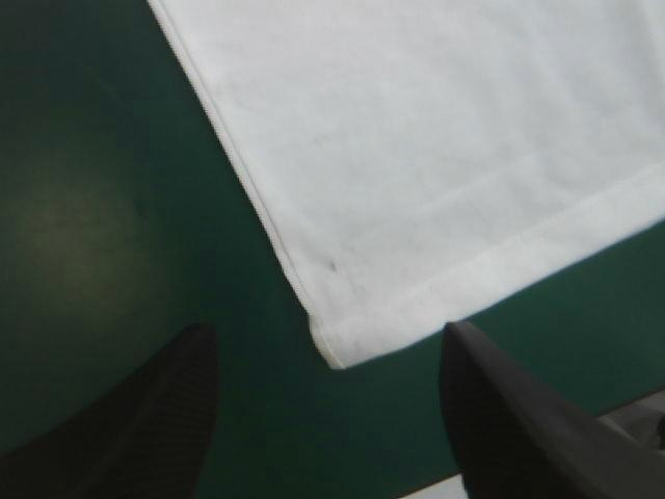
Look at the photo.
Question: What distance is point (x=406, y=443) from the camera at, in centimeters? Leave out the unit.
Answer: 21.3

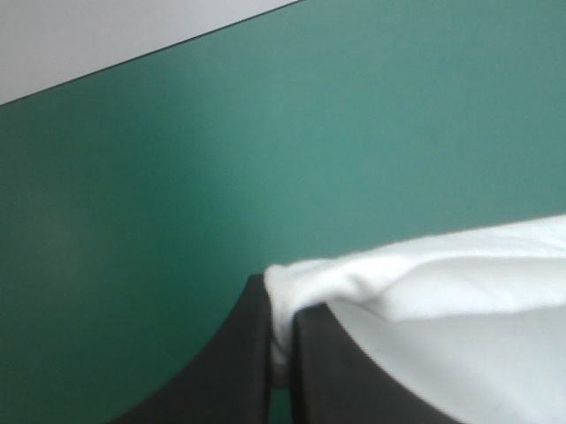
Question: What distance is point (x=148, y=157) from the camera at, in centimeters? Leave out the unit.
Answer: 30.0

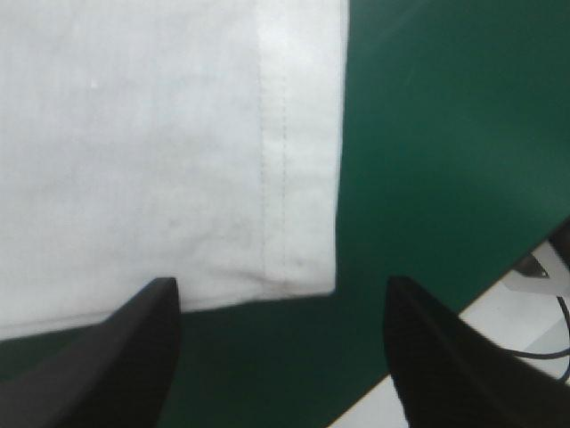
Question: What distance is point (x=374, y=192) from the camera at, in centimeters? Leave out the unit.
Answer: 13.5

